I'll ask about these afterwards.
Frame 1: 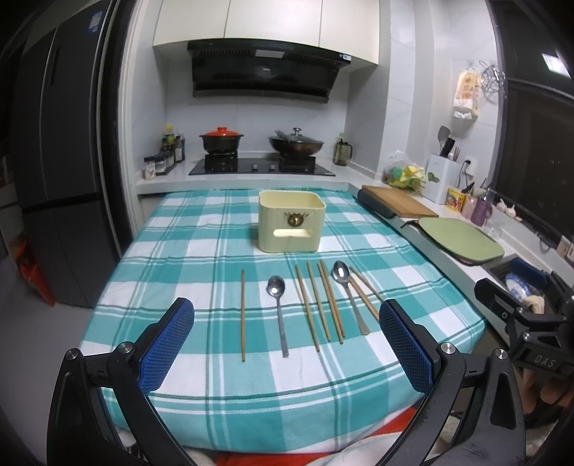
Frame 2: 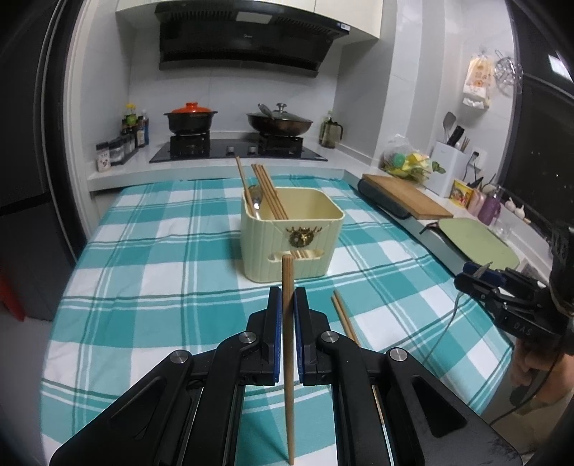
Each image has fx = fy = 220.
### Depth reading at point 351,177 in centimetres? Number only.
83.3

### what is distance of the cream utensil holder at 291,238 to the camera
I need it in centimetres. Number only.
33.3

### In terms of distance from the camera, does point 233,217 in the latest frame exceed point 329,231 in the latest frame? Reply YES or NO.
YES

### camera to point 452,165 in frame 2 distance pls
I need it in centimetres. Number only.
74.4

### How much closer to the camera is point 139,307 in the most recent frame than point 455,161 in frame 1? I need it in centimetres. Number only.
56.4

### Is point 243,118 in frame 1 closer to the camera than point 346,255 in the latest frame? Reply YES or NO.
NO

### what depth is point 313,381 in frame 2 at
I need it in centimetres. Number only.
6.9

